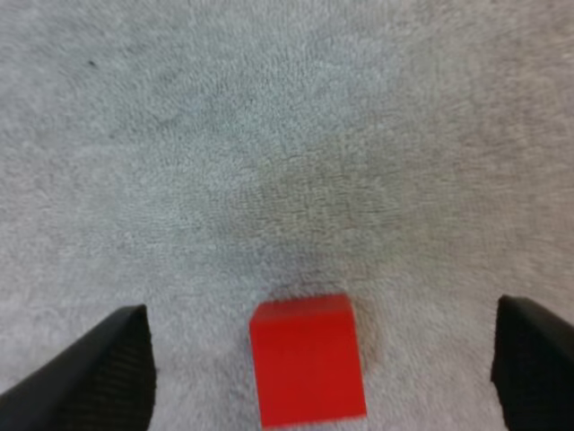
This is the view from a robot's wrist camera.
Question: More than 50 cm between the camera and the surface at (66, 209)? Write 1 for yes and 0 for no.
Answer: 0

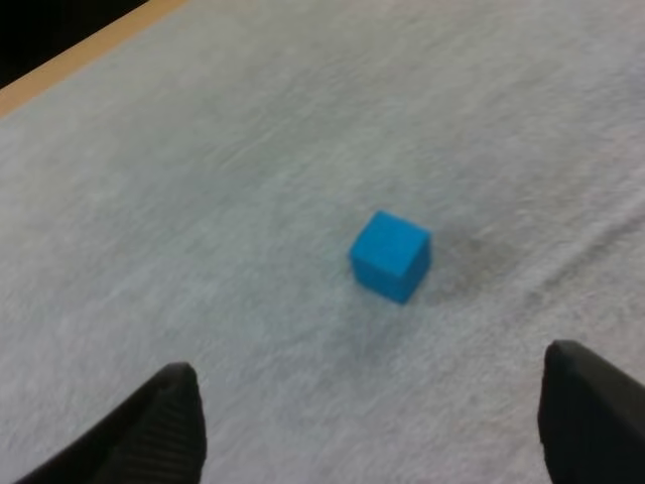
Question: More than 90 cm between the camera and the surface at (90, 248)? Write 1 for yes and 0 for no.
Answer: 0

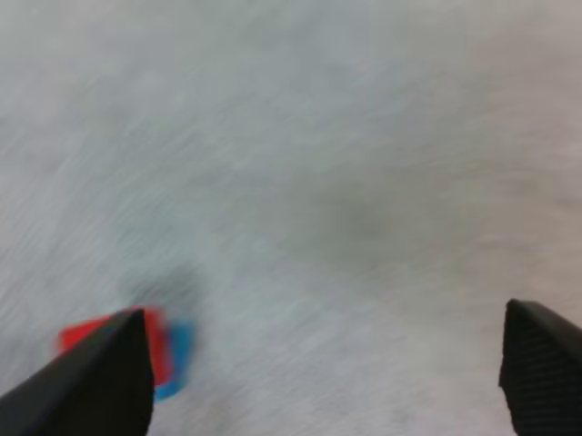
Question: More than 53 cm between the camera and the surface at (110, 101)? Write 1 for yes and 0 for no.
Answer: 0

